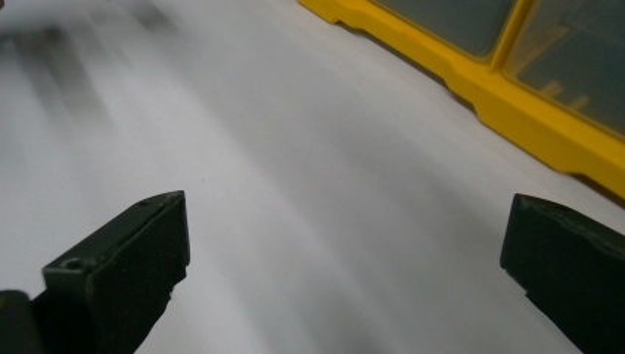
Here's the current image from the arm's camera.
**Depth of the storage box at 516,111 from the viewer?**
approx. 16.6 cm

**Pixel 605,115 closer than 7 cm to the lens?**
no

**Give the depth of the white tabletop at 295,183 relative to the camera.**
approx. 18.0 cm

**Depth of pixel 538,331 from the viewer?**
approx. 13.1 cm

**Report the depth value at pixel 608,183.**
approx. 14.9 cm

